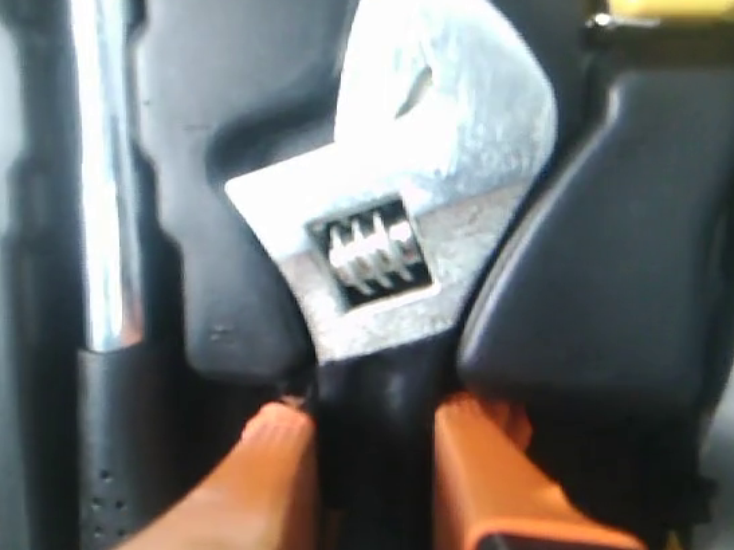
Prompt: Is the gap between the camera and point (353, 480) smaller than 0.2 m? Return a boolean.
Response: True

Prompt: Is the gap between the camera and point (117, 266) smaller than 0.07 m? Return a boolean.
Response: False

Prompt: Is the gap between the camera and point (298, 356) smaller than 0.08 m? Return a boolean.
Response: False

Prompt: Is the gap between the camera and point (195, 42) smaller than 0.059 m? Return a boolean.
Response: False

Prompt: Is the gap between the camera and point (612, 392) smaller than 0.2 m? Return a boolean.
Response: True

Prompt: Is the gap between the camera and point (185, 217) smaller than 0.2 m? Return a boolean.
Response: True

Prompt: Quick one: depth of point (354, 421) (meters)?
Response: 0.102

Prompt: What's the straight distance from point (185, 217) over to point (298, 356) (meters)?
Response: 0.027

